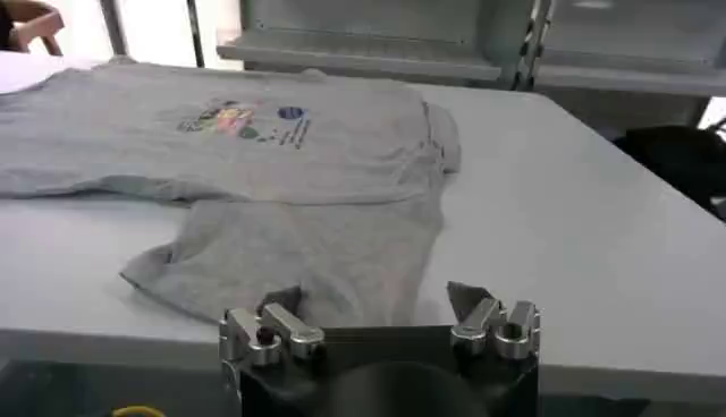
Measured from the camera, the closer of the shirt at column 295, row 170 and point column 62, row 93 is the shirt at column 295, row 170.
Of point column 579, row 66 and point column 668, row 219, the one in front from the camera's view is point column 668, row 219.
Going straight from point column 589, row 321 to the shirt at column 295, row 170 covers 271 mm.
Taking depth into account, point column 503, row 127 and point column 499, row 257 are 307 mm apart.
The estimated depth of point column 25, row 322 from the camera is 204 mm.
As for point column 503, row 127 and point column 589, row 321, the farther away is point column 503, row 127.
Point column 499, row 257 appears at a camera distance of 278 mm.
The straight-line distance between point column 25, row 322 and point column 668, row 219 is 490 mm.
